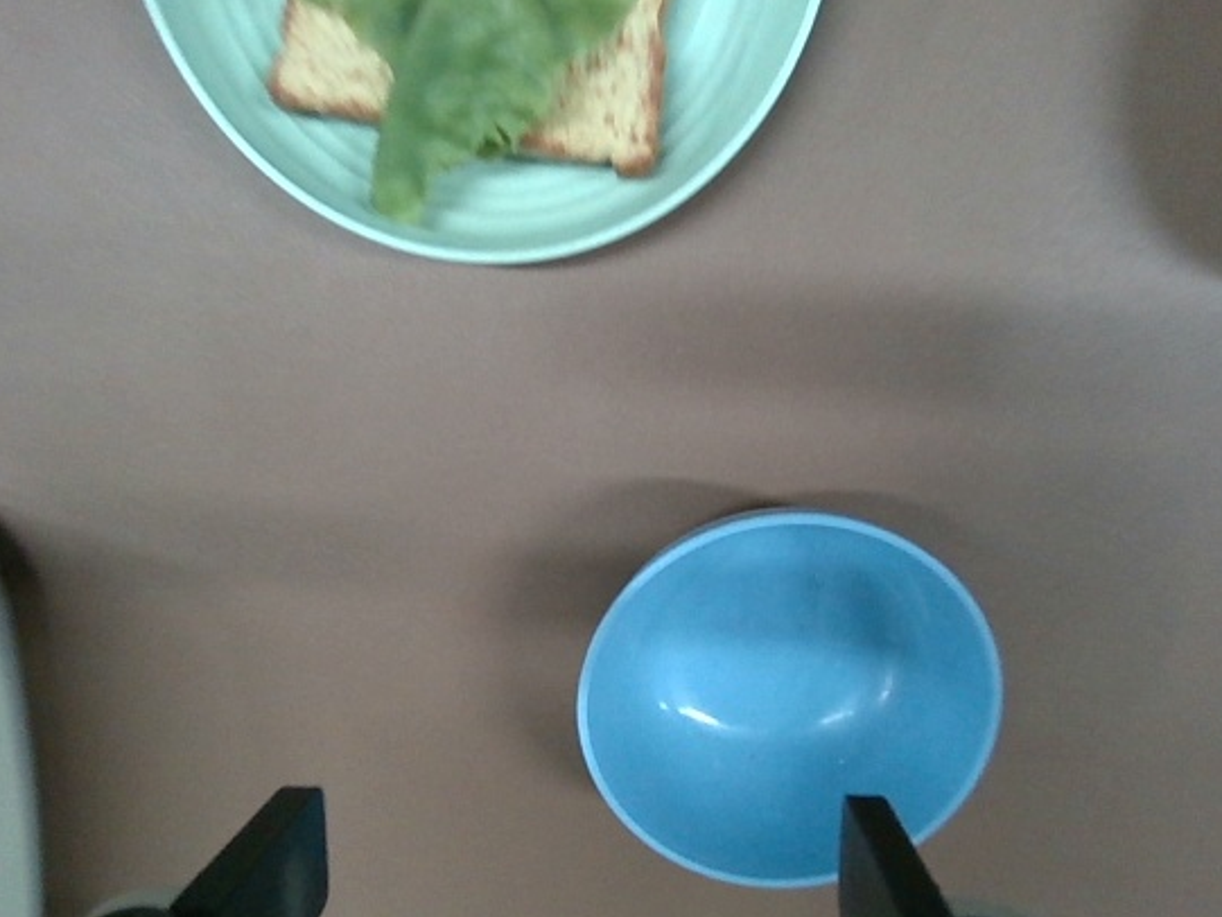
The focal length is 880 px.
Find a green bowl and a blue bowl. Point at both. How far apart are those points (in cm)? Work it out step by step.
Green bowl: pixel (739, 14), depth ≈ 26.2 cm
Blue bowl: pixel (791, 665), depth ≈ 33.0 cm
Gap across the image ≈ 20.9 cm
Depth gap = 33.0 − 26.2 = 6.8 cm
Distance = √(gap across the image² + depth gap²) = √(20.9² + 6.8²) = 22.0 cm
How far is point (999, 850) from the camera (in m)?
0.361
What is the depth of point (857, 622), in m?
0.322
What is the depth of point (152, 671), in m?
0.337
